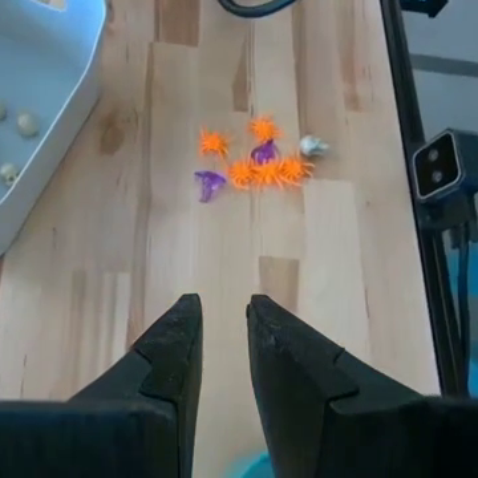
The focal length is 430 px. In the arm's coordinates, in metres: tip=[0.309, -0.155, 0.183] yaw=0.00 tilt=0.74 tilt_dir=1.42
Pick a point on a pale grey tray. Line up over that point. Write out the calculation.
Pale grey tray: at (48, 146)
Where the gripper would land: (165, 377)
Offset right in the picture: about -0.083 m
Offset up in the picture: about 0.139 m
Picture right, in the arm's axes = (cos(yaw), sin(yaw)) = (cos(0.00), sin(0.00)) = (1.000, 0.000)
Picture up, in the arm's axes = (-sin(yaw), cos(yaw)) = (0.000, 1.000)
Move = offset right * picture right + offset up * picture up = -0.083 * (1.000, 0.000) + 0.139 * (0.000, 1.000) = (-0.083, 0.139) m
Target = tip + move = (0.309, -0.155) + (-0.083, 0.139) = (0.226, -0.016) m
Distance to move = sqrt((-0.083)^2 + 0.139^2) = 0.162 m
Lined up before the move (within 0.02 m)? 0.162 >= 0.02, so no
